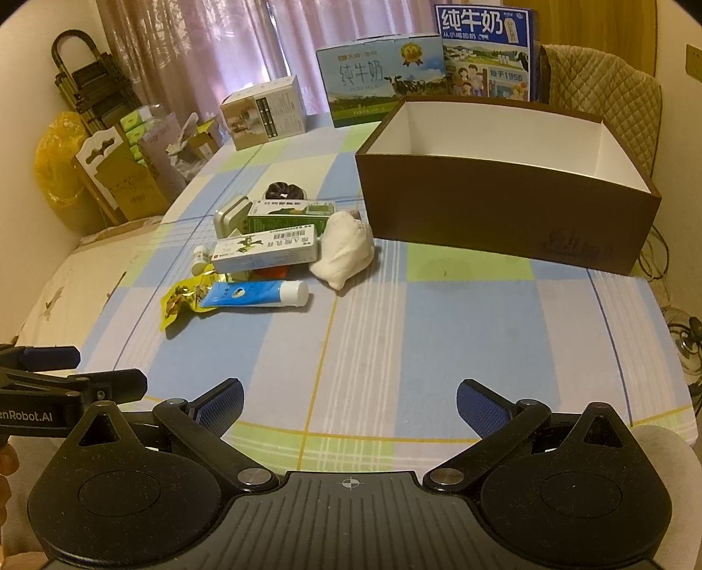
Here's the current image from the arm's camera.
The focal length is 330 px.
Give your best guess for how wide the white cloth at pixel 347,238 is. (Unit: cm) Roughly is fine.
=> Just about 6 cm.
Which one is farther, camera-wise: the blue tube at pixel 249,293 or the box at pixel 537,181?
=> The farther one is the blue tube.
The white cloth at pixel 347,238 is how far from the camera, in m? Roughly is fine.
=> It's roughly 0.35 m from the lens.
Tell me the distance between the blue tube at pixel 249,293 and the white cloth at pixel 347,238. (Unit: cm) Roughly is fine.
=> approx 13 cm
